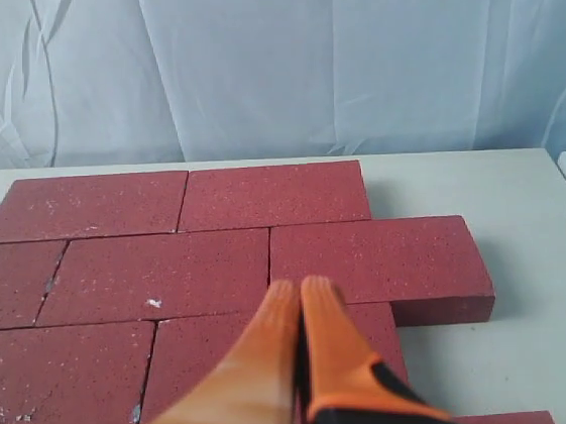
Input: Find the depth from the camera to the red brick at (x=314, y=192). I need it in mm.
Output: From where the picture was taken, the red brick at (x=314, y=192) is about 643 mm away.
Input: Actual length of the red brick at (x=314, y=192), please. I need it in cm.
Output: At its longest, the red brick at (x=314, y=192) measures roughly 23 cm.
